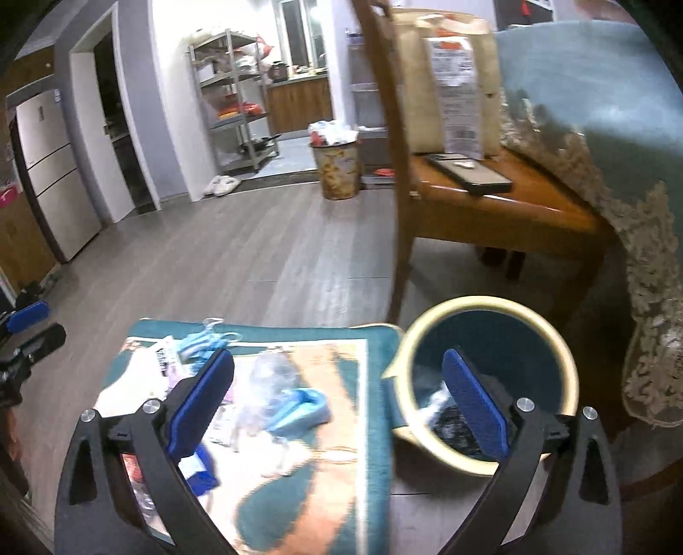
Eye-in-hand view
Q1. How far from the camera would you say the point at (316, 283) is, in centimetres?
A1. Depth: 83.3 cm.

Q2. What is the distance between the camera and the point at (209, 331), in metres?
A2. The camera is 0.361 m from the point at (209, 331).

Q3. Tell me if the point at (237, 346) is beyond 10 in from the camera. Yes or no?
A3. Yes.

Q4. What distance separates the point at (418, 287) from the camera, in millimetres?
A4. It's 767 mm away.

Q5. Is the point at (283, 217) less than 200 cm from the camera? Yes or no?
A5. Yes.

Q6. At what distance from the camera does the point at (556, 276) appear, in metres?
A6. About 0.703 m.

